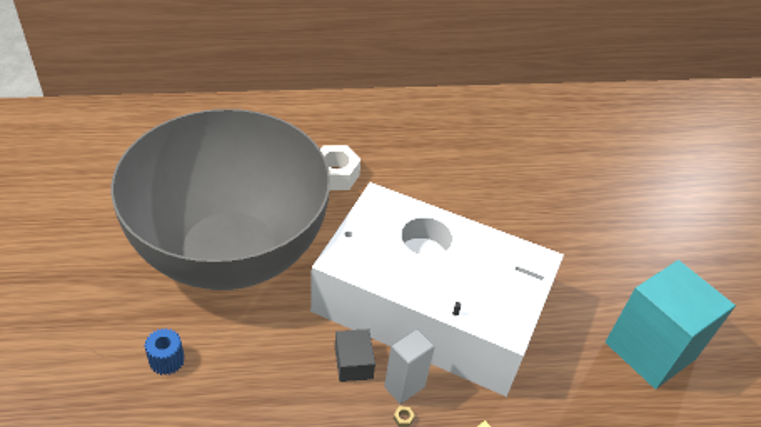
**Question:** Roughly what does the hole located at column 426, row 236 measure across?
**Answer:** 39 mm.

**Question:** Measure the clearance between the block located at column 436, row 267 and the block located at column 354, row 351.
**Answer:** 7 mm.

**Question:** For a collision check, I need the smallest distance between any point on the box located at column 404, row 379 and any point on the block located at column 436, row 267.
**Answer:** 13 mm.

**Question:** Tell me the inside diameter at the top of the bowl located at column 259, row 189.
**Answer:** 162 mm.

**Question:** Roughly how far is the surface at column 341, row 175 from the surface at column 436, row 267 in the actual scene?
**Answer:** 155 mm.

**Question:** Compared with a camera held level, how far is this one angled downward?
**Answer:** 46°.

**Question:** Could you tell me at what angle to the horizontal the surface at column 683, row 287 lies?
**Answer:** 0°.

